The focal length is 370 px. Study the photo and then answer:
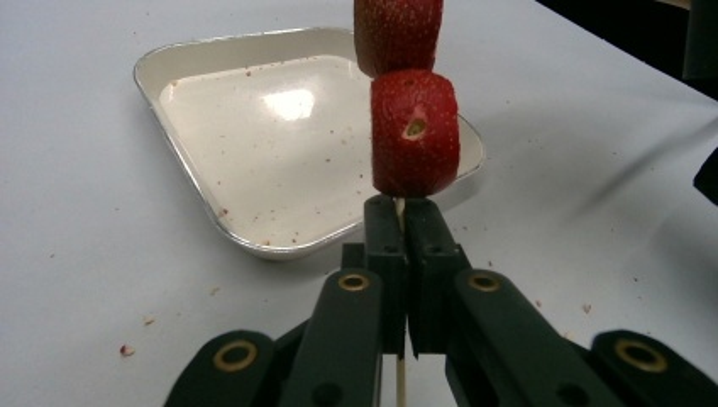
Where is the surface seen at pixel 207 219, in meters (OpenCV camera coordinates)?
(-0.065, 0.007, 0.158)

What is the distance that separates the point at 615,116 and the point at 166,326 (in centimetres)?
35.0

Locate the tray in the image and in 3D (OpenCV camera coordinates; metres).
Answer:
(254,128), at (-0.056, -0.041, 0.196)

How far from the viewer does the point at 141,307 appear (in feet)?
0.424

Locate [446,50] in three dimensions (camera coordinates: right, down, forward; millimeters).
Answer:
(75, -132, 315)

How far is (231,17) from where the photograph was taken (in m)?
0.273

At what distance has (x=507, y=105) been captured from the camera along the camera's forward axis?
277 millimetres

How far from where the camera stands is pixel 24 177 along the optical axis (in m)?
0.153

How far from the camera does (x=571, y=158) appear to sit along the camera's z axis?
0.249m

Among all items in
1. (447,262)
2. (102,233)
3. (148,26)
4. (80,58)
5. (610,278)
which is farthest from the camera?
(148,26)

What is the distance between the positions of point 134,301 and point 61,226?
46 mm

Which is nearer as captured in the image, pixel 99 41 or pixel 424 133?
pixel 424 133

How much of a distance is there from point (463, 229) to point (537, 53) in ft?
0.858

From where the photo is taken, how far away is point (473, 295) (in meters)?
0.066

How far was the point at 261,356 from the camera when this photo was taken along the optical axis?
0.056m

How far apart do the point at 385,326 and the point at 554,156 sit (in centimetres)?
21.8

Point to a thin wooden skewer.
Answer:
(400, 384)

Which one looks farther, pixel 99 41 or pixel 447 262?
pixel 99 41

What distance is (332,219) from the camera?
0.169m
